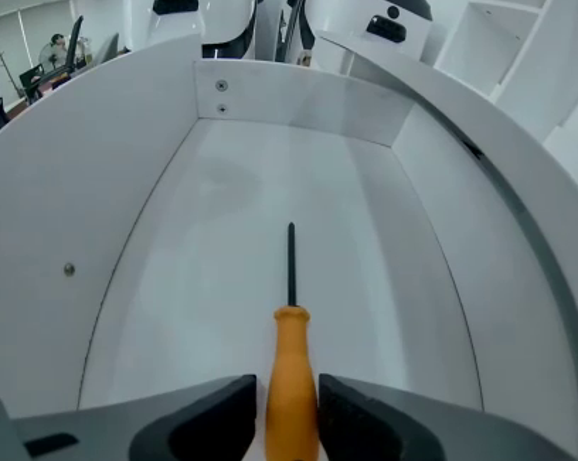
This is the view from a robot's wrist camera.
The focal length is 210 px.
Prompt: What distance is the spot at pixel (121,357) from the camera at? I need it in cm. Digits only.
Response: 9.4

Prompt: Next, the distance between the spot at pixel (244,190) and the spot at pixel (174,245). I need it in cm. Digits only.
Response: 8.0

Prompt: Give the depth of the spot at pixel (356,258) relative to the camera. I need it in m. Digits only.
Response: 0.167

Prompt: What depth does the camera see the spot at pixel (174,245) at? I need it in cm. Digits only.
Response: 15.0

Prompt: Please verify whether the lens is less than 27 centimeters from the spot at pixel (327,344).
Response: Yes.

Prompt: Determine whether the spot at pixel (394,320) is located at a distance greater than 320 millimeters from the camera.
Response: No.

